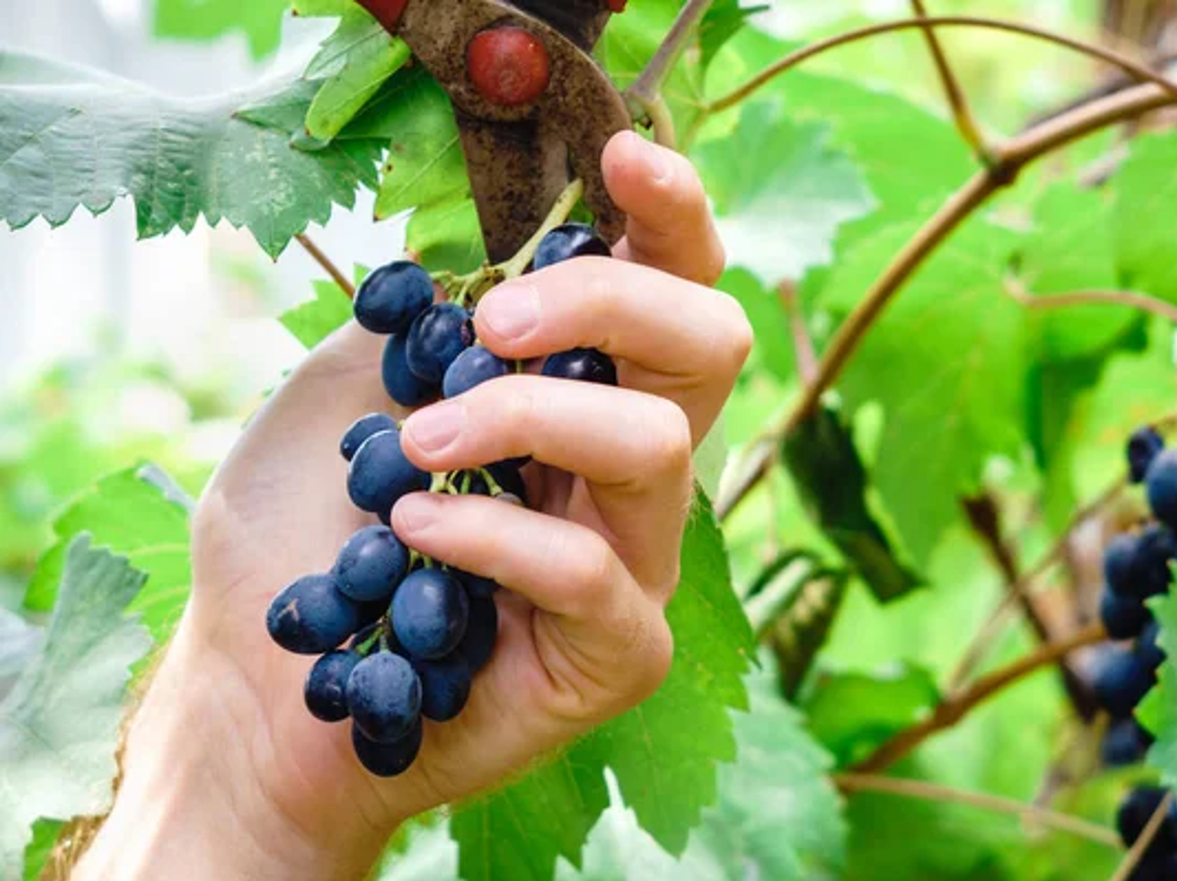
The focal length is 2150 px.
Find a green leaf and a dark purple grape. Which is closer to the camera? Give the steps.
Green leaf: pixel (687, 696), depth ≈ 58.5 cm
Dark purple grape: pixel (312, 617), depth ≈ 44.3 cm
Comparison: 44.3 < 58.5
Answer: dark purple grape
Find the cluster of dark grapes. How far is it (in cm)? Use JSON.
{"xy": [387, 586], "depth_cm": 44.2}
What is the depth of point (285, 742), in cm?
52.7
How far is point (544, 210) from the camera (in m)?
0.455
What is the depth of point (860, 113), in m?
0.803
